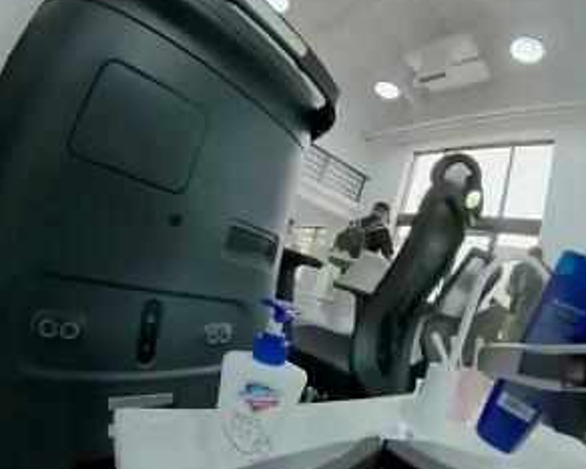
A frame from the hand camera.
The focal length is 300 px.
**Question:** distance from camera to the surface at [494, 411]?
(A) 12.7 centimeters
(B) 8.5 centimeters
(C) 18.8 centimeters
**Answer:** (C)

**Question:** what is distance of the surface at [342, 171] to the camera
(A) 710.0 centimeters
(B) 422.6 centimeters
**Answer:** (A)

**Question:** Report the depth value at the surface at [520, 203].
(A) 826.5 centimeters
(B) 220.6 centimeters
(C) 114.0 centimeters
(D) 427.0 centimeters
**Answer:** (D)

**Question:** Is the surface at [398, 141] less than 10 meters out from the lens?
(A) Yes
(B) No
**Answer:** (A)

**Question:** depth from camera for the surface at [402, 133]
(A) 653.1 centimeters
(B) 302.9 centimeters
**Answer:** (A)

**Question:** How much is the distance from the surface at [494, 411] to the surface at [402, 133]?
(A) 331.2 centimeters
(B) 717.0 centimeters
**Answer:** (B)

